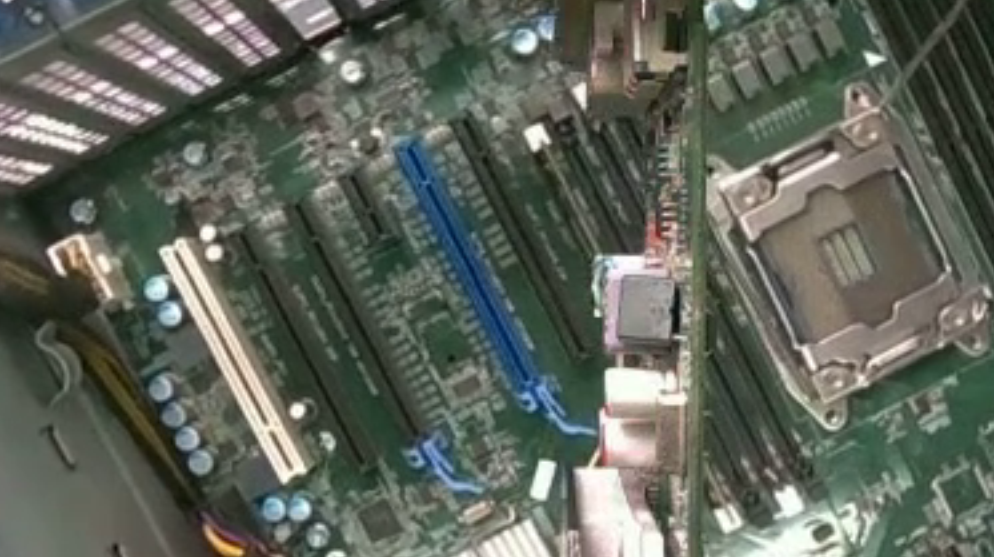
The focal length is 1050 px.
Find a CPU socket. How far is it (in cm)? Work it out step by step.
Position in the image: (846, 262)
Endpoints: (792, 147), (902, 366)
Size in the image = sqrt((902 - 792)^2 + (366 - 147)^2) = 245 px
Real size: about 8.3 cm
Distance = focal length * real size / size in the image = 1050 * 8.3 / 245 = 35.6 cm
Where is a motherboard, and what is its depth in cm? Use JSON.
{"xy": [355, 257], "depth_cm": 35.0}
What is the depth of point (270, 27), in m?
0.31
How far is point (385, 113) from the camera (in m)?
0.35
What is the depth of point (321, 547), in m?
0.35
